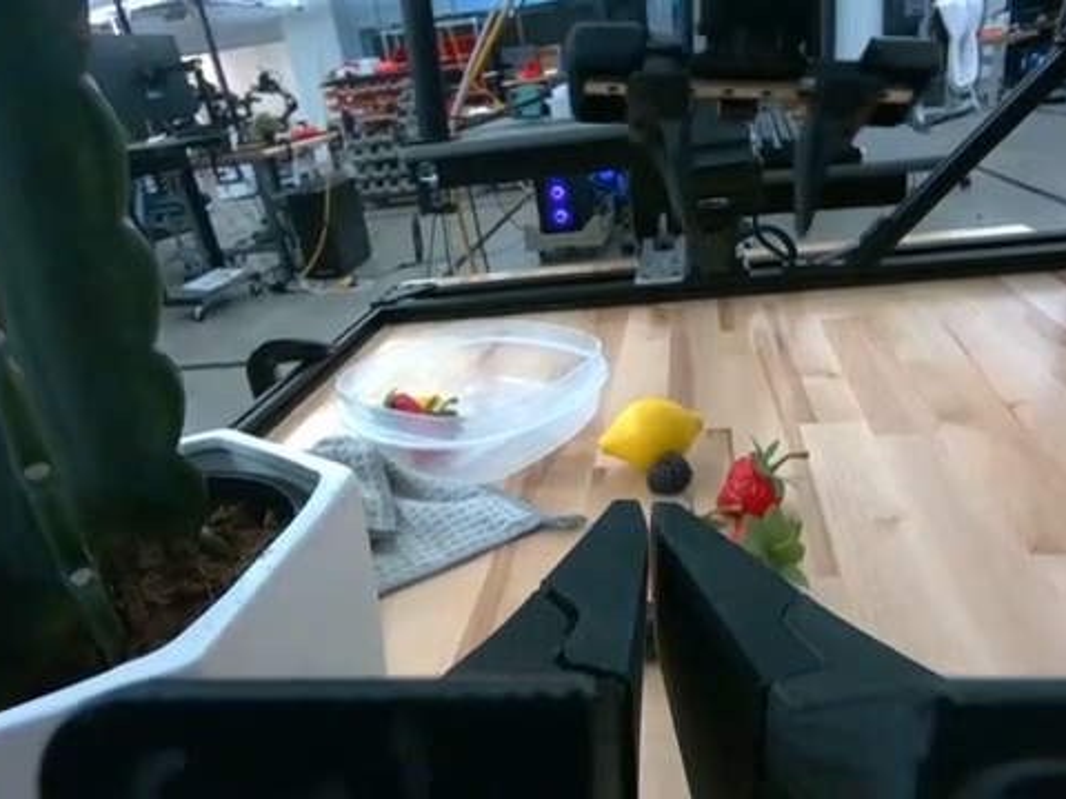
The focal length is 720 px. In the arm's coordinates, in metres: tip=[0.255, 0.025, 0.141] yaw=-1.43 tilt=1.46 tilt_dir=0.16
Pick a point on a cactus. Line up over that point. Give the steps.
Cactus: pixel (29, 473)
Where the gripper would land: below the image
Error right in the image: about -0.122 m
Error up in the image: about 0.031 m
Image right, in the arm's axes = (cos(yaw), sin(yaw)) = (cos(-1.43), sin(-1.43)) = (0.140, -0.990)
Image up, in the arm's axes = (-sin(yaw), cos(yaw)) = (0.990, 0.140)
Move = error right * image right + error up * image up = -0.122 * (0.140, -0.990) + 0.031 * (0.990, 0.140) = (0.014, 0.125) m
New position = tip + move = (0.255, 0.025) + (0.014, 0.125) = (0.269, 0.150) m
Distance to move = sqrt(0.014^2 + 0.125^2) = 0.126 m
Lined up before the move (within 0.02 m)? 0.126 >= 0.02, so no
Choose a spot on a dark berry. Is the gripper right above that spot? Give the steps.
Dark berry: pixel (671, 473)
Where the gripper would land: below the image
Error right in the image: about 0.019 m
Error up in the image: about 0.264 m
Image right, in the arm's axes = (cos(yaw), sin(yaw)) = (cos(-1.43), sin(-1.43)) = (0.140, -0.990)
Image up, in the arm's axes = (-sin(yaw), cos(yaw)) = (0.990, 0.140)
Move = error right * image right + error up * image up = 0.019 * (0.140, -0.990) + 0.264 * (0.990, 0.140) = (0.264, 0.018) m
New position = tip + move = (0.255, 0.025) + (0.264, 0.018) = (0.519, 0.043) m
Distance to move = sqrt(0.264^2 + 0.018^2) = 0.265 m
Lined up (within 0.02 m)? 0.265 >= 0.02, so no
